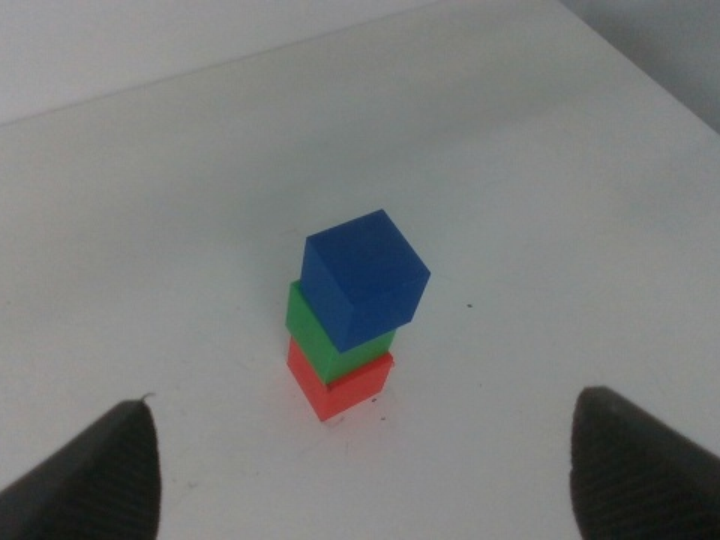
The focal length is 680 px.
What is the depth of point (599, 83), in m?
0.703
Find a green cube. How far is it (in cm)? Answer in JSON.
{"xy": [333, 365], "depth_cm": 40.5}
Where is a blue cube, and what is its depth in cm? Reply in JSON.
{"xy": [363, 269], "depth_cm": 36.0}
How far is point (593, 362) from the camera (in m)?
0.509
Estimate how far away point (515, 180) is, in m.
0.610
